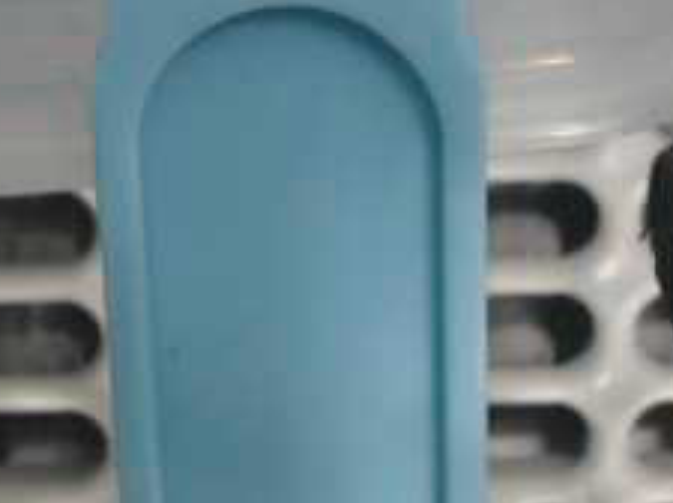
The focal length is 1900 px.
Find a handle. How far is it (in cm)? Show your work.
Pixel: (294, 402)
Endpoints: (110, 348), (484, 340)
Span in pixels = sqrt((484 - 110)^2 + (348 - 340)^2) = 374 px
True span ≈ 2.6 cm
Depth = focal length * true span / span in pixels = 1900 * 2.6 / 374 = 13.2 cm
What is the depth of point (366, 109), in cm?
12.6
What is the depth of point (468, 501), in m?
0.136
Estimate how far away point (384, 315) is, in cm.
13.1
